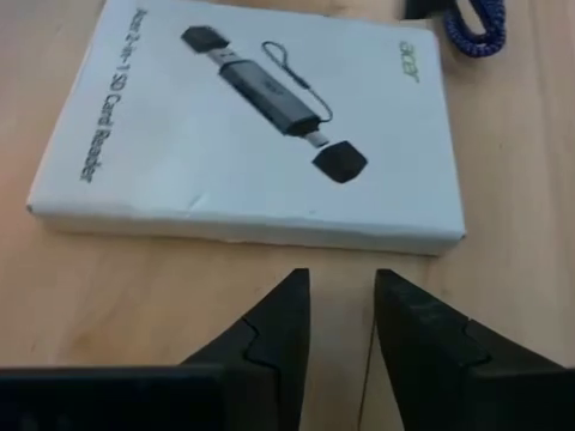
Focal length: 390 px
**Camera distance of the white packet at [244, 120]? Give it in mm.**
Roughly 113 mm

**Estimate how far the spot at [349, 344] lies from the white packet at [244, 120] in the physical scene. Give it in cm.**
Roughly 6.8 cm

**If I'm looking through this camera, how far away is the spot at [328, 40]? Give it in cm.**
Roughly 12.9 cm

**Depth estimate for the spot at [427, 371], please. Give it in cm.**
Roughly 6.9 cm

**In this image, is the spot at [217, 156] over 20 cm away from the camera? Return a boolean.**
False

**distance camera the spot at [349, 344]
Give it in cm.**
Roughly 9.9 cm

